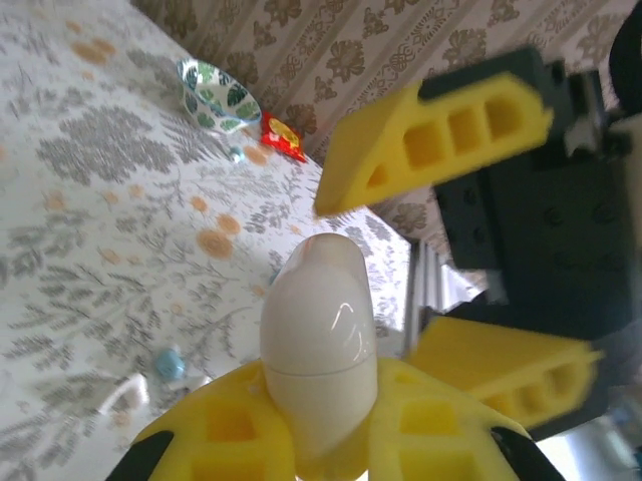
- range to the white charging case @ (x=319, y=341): 63 mm
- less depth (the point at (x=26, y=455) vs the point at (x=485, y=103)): the point at (x=485, y=103)
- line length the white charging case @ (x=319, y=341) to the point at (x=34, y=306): 274 mm
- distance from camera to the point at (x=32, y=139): 343 mm
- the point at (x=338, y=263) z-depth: 80 mm
